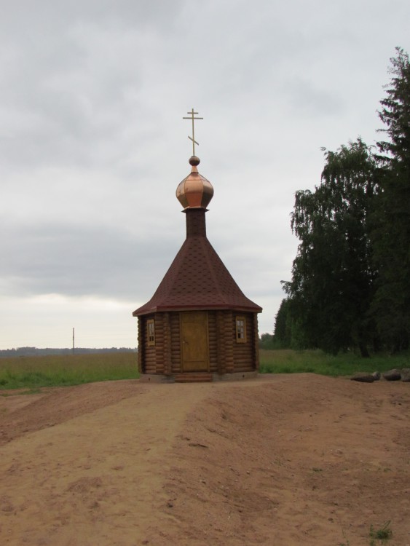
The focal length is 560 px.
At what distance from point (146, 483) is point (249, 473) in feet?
6.48

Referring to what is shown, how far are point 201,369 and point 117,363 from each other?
16.4 m

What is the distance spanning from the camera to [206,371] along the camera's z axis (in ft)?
54.6

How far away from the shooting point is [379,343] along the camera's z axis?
34969 mm

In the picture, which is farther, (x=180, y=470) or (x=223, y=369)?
(x=223, y=369)

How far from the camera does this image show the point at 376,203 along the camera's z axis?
1020 inches

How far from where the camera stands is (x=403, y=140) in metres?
21.9

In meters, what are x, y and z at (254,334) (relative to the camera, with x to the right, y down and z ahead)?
(1.64, 2.04, 18.42)

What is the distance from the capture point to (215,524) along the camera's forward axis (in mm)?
5945

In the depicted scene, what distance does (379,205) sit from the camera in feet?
84.4

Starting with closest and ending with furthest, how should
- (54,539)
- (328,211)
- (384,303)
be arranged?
(54,539) → (384,303) → (328,211)

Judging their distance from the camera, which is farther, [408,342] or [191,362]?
[408,342]

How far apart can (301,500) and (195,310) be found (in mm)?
9831

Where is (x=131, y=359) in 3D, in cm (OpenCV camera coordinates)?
(-480, 568, 3631)

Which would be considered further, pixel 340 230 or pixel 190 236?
pixel 340 230

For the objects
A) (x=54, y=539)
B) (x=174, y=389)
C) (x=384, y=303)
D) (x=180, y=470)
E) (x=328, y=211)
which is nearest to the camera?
(x=54, y=539)

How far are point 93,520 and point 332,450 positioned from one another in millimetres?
5230

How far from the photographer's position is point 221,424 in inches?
404

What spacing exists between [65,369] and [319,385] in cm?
1638

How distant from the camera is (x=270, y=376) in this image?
18.9 metres

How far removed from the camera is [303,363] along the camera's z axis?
28047mm

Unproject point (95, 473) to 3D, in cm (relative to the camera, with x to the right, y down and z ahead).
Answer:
(-137, 251, 696)

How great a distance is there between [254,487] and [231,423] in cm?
318
